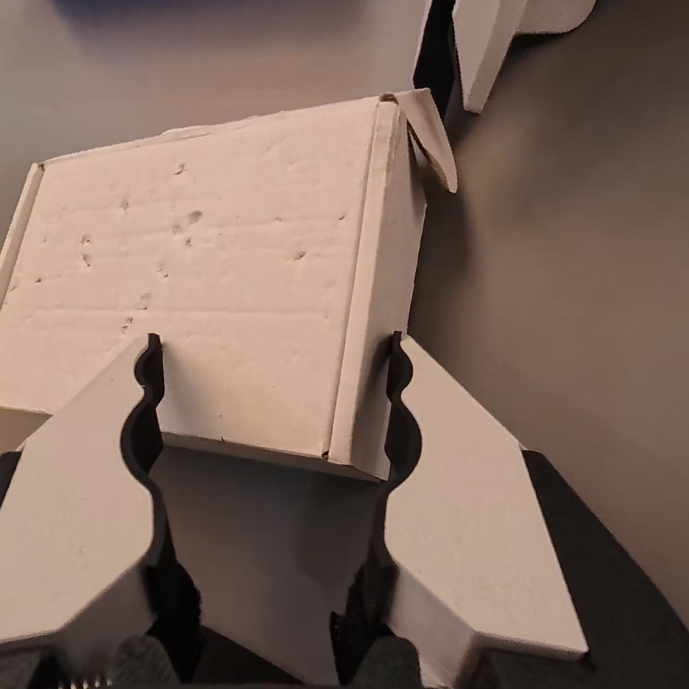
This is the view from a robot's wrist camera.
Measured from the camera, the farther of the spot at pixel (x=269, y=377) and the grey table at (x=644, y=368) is the grey table at (x=644, y=368).
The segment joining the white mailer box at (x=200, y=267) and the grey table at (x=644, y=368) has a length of 0.14 m.
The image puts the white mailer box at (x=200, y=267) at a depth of 0.15 m.
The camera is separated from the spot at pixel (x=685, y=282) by 0.16 m.
